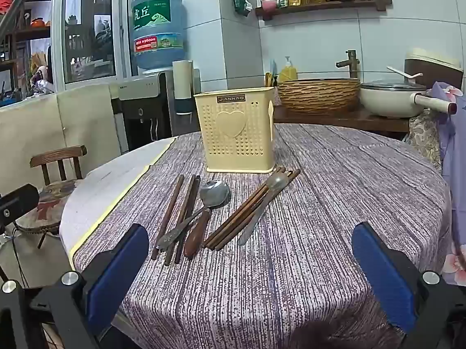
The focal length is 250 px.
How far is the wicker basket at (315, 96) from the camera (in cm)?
99.3
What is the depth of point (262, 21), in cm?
137.9
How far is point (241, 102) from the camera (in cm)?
43.7
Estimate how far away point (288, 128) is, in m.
0.81
